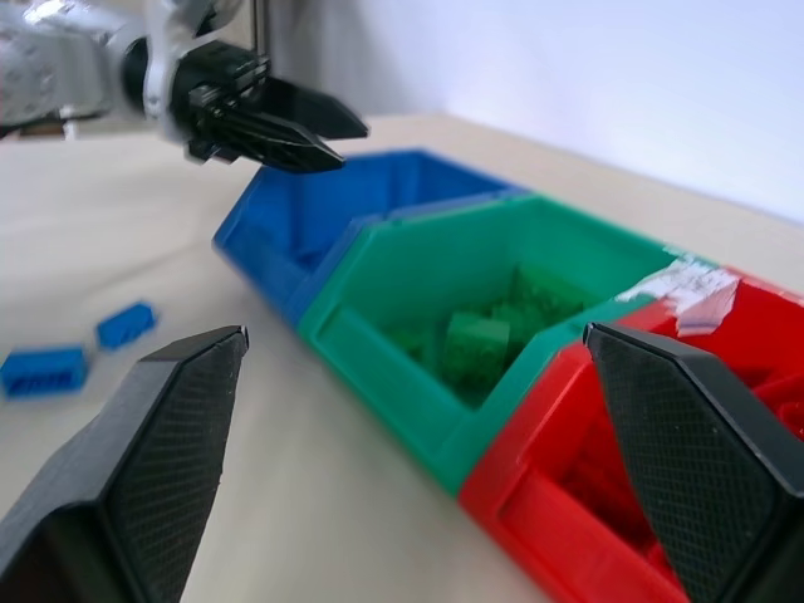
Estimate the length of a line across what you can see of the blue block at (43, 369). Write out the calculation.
True size ~ 2.2 cm
Endpoints: (42, 350), (46, 395)
Size in the image = sqrt((46 - 42)**2 + (395 - 350)**2) = 45 px
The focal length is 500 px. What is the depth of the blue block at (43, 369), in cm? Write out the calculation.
Depth = focal length * true size / size in the image = 500 * 2.2 / 45 = 24.4 cm
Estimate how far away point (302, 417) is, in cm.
24.1
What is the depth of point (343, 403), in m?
0.250
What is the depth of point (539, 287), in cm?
32.2
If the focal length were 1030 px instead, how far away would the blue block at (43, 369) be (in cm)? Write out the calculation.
Depth = focal length * true size / size in the image = 1030 * 2.2 / 45 = 50.4 cm
